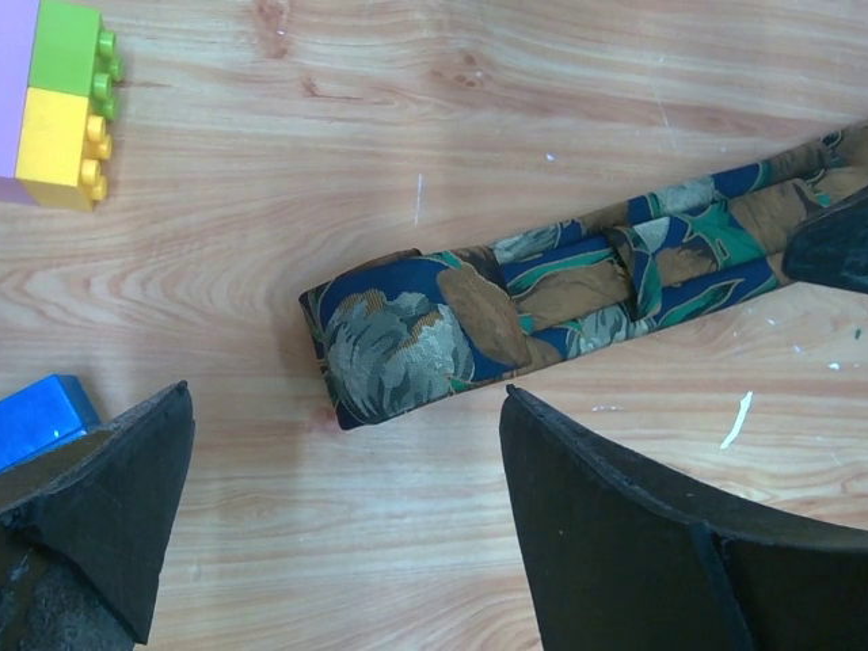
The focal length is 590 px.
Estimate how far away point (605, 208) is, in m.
0.273
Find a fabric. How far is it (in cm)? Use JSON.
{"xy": [436, 324], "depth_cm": 19.9}
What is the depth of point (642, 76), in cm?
29.4
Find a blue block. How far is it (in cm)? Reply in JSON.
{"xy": [44, 417], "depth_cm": 18.6}
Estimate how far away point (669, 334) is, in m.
0.285
